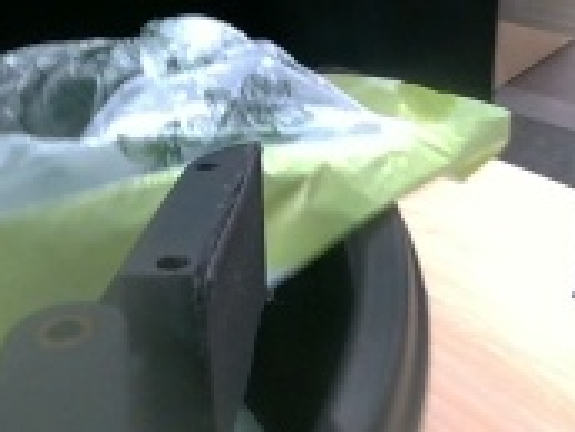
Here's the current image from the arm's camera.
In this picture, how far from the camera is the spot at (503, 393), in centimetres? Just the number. 42.9
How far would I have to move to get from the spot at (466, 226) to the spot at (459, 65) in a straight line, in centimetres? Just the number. 118.7
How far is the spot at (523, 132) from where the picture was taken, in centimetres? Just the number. 186.7
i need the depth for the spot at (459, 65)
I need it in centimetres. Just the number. 165.8
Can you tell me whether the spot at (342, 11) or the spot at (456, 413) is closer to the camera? spot at (456, 413)
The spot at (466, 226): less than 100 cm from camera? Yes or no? yes
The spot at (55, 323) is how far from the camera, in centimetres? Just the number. 7.4
